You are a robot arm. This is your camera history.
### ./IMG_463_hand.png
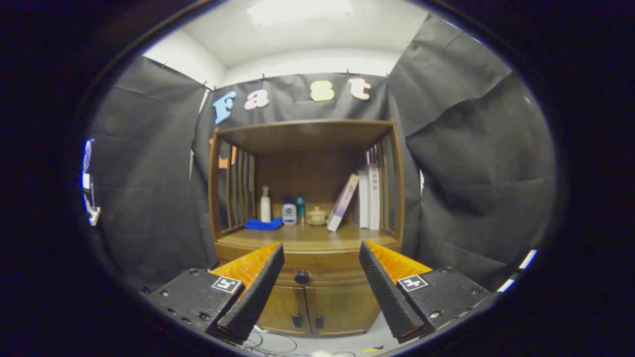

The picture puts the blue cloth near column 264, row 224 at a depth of 0.687 metres.
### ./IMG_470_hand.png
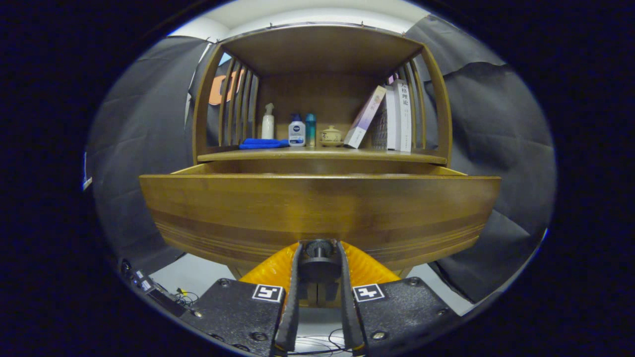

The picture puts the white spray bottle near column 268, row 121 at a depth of 0.533 metres.
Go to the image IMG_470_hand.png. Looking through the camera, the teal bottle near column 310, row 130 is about 0.566 metres away.
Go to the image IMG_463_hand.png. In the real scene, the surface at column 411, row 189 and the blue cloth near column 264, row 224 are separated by 0.891 metres, point to point.
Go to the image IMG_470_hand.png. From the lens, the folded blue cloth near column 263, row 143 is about 0.460 metres away.
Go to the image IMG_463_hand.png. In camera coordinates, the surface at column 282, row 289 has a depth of 0.346 metres.
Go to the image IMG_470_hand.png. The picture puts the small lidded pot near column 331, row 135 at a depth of 0.514 metres.
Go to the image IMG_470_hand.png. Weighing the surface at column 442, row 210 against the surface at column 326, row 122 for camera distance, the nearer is the surface at column 442, row 210.
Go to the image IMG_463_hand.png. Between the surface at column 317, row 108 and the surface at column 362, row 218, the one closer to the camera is the surface at column 362, row 218.
